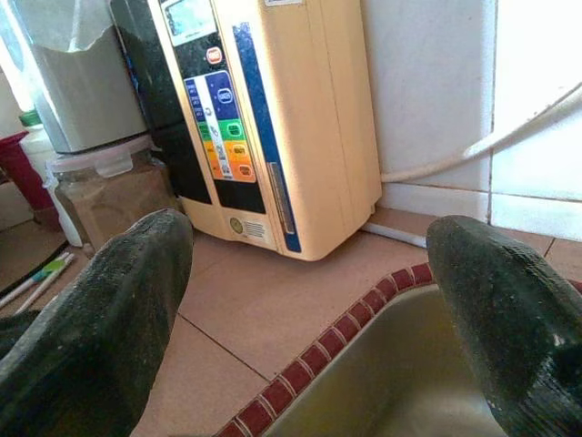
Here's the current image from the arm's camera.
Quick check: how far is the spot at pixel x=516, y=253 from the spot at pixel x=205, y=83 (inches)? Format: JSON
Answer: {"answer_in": 12.1}
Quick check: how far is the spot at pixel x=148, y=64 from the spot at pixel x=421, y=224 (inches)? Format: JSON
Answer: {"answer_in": 13.5}
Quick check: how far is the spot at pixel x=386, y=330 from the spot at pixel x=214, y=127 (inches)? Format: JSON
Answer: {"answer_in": 9.5}
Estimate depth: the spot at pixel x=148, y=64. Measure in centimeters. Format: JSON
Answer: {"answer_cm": 38.2}
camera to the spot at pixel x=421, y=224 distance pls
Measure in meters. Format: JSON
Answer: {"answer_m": 0.399}
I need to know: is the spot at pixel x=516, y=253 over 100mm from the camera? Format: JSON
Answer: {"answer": false}
